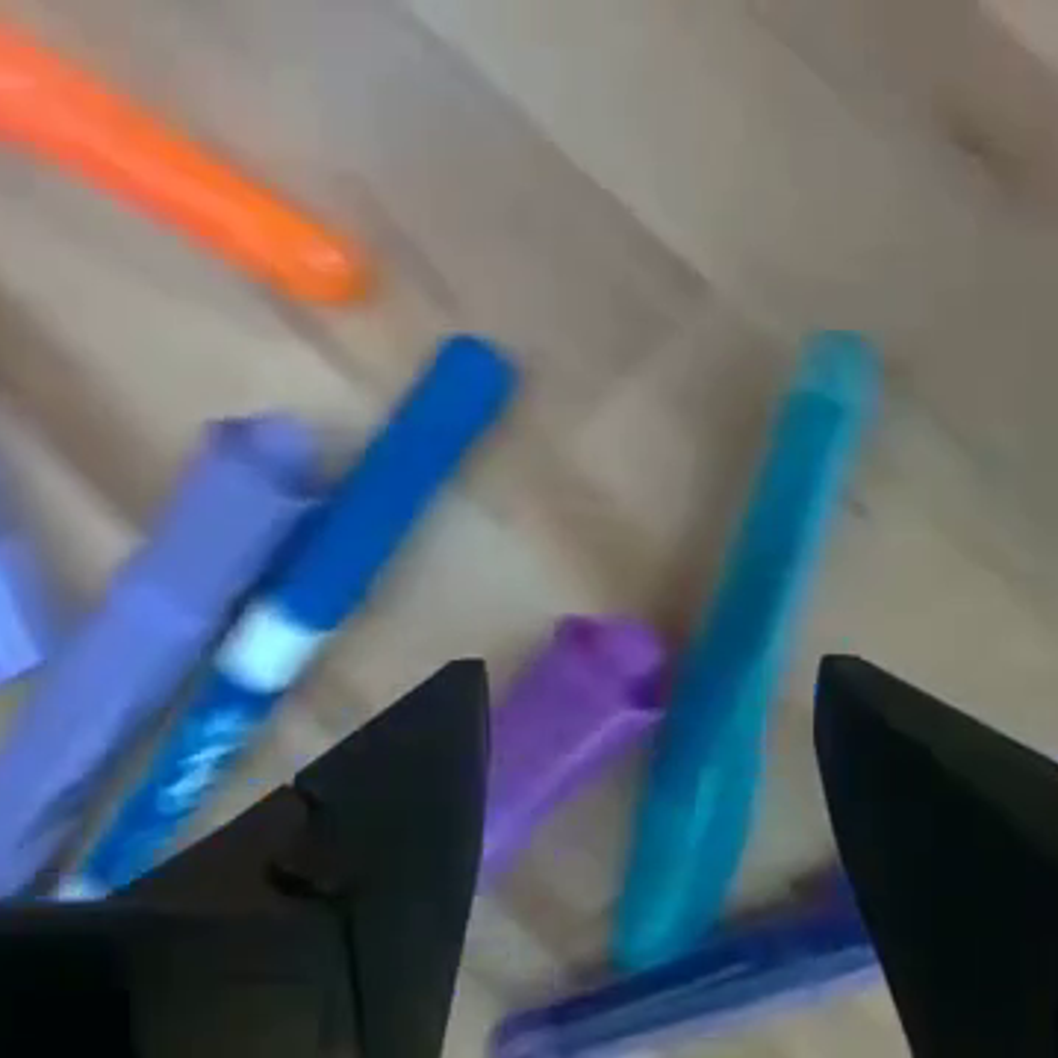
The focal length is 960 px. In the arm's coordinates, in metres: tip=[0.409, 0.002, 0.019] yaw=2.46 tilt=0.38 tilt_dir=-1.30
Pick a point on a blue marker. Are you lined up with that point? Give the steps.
Blue marker: at (452, 402)
Going straight down, the gripper lands at: (694, 652)
Offset right in the image: about -0.033 m
Offset up in the image: about 0.033 m
Image right, in the arm's axes = (cos(yaw), sin(yaw)) = (cos(2.46), sin(2.46)) = (-0.777, 0.630)
Image up, in the arm's axes = (-sin(yaw), cos(yaw)) = (-0.630, -0.777)
Move = offset right * image right + offset up * image up = -0.033 * (-0.777, 0.630) + 0.033 * (-0.630, -0.777) = (0.005, -0.046) m
New position = tip + move = (0.409, 0.002) + (0.005, -0.046) = (0.414, -0.044) m
Distance to move = sqrt(0.005^2 + (-0.046)^2) = 0.046 m
Lined up (within 0.02 m)? 0.046 >= 0.02, so no
